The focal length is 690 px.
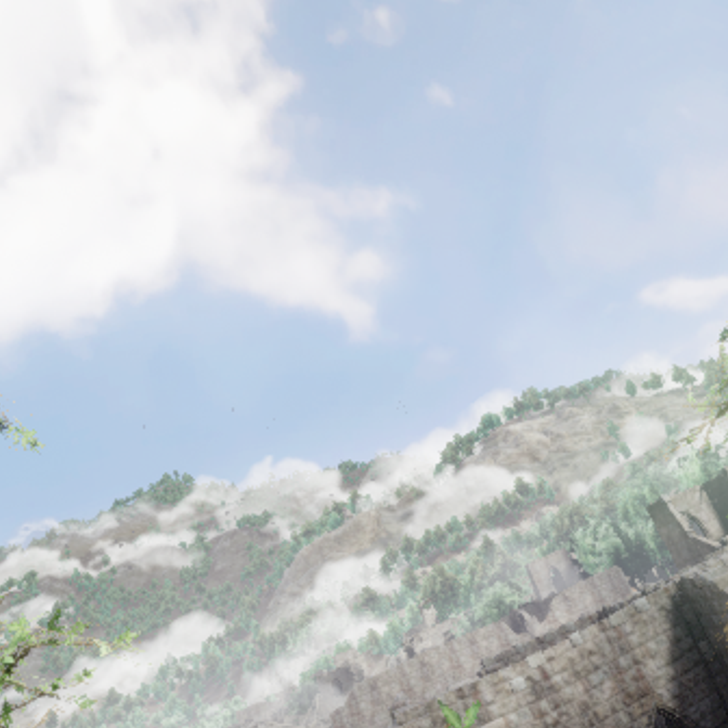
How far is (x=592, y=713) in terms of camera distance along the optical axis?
70.7 ft

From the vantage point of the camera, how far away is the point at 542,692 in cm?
2188

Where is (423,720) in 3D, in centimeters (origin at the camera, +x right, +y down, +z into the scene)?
(201, 1039, 2134)

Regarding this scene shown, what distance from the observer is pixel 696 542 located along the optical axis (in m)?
42.4

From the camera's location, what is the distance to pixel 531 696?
21.9 metres

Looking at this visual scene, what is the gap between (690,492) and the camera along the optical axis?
155 ft

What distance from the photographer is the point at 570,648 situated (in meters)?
22.3

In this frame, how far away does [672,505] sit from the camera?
145 feet

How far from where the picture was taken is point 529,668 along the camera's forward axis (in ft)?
72.7

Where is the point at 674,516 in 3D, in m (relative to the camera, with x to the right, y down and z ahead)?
(20.48, 9.83, 43.63)

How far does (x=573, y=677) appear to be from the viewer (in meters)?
22.0
